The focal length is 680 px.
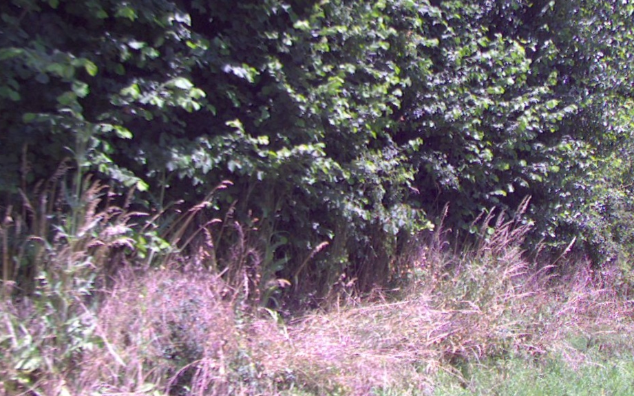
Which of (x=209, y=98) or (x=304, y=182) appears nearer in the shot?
(x=209, y=98)

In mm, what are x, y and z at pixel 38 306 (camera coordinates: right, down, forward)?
(-1696, 641, 4163)

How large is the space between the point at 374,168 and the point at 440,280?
160cm

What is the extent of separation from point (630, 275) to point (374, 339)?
18.0 ft

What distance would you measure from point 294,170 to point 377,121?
1.54m

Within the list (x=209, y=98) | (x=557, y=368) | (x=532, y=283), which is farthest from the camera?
(x=532, y=283)

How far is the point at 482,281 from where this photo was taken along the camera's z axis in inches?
255

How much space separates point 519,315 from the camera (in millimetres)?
6581

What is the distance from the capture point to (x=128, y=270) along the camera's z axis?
4.98 m

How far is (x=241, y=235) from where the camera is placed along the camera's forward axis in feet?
18.5

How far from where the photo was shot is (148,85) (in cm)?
487

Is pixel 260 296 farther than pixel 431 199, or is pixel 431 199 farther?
pixel 431 199

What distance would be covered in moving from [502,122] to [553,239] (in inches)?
87.6

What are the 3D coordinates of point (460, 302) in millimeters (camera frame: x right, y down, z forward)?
(1366, 957, 6403)

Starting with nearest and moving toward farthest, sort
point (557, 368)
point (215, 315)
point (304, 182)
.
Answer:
point (215, 315)
point (304, 182)
point (557, 368)

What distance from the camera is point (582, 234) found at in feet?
30.4

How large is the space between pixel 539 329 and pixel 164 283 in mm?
4512

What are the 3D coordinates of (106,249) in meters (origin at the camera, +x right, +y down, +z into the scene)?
(-1.56, 0.37, 5.07)

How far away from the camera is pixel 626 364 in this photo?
24.4 feet

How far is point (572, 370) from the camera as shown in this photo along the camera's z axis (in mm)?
7031

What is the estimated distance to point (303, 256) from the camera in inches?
263

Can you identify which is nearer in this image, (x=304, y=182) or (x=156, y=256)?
(x=156, y=256)

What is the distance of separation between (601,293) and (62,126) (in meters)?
7.11
